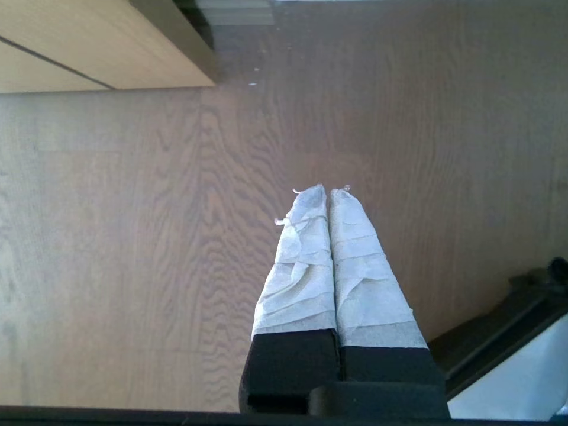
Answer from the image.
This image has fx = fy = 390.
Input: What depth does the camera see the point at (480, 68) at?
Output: 55.3 cm.
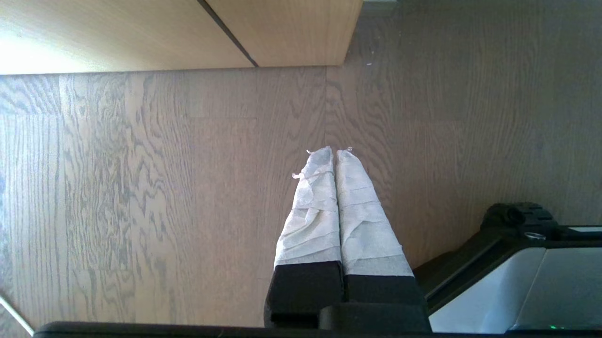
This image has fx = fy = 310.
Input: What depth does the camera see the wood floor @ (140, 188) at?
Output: 60.8 cm.
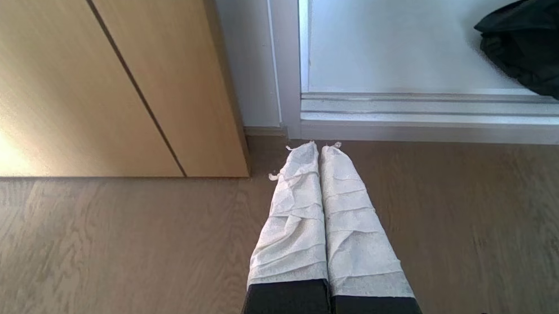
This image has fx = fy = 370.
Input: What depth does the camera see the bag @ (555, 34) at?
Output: 82.2 cm.
